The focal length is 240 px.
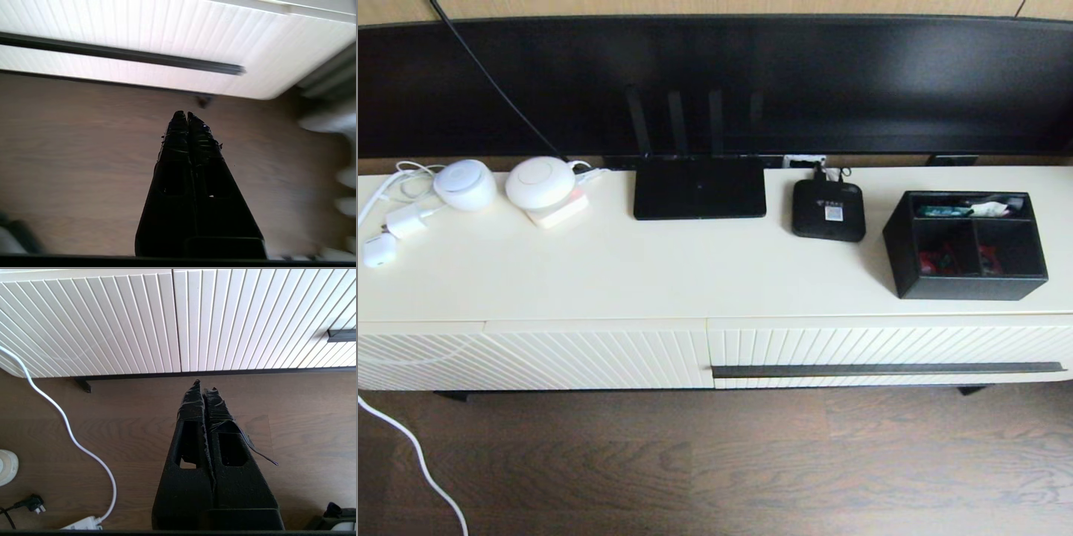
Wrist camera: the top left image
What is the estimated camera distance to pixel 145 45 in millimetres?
439

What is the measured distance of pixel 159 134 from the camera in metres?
0.74

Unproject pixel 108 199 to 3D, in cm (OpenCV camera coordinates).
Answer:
(-19.6, 18.3, 65.3)

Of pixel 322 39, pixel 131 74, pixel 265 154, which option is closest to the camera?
pixel 322 39

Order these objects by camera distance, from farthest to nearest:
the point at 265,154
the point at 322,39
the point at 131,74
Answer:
1. the point at 265,154
2. the point at 131,74
3. the point at 322,39

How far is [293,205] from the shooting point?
771 millimetres

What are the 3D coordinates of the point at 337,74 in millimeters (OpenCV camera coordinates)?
(471, -174, 727)

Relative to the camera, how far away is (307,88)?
836 millimetres

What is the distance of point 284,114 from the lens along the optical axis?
842 millimetres

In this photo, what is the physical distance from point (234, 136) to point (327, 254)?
463 mm

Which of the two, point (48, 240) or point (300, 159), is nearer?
point (48, 240)

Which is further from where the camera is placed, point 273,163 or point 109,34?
point 273,163

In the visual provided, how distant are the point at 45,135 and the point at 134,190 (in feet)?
0.99

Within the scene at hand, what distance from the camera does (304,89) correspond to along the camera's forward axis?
851 millimetres

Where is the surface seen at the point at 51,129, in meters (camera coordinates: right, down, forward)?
(-0.367, -0.013, 0.672)

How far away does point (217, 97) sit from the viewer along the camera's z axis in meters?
0.80

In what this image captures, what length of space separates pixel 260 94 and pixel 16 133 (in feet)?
2.23

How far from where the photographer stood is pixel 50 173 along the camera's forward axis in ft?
2.10

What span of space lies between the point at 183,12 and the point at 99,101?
45.3 cm

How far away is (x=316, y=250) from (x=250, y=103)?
500 mm

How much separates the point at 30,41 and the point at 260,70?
451 mm

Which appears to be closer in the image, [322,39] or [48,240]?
[322,39]

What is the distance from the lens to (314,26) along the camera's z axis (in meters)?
0.38
